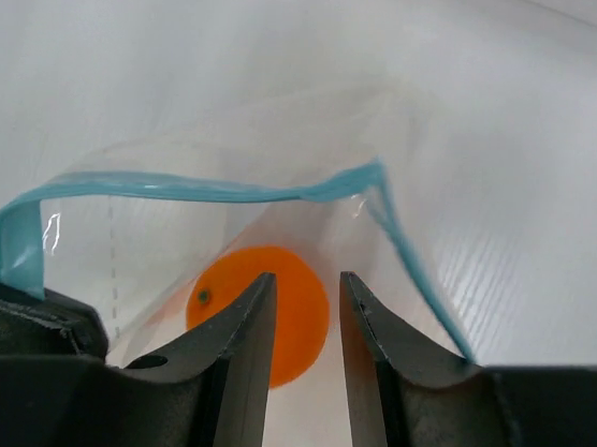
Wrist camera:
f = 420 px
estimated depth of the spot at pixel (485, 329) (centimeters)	24.9
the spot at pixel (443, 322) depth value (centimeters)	25.3
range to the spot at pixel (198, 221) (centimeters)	26.7
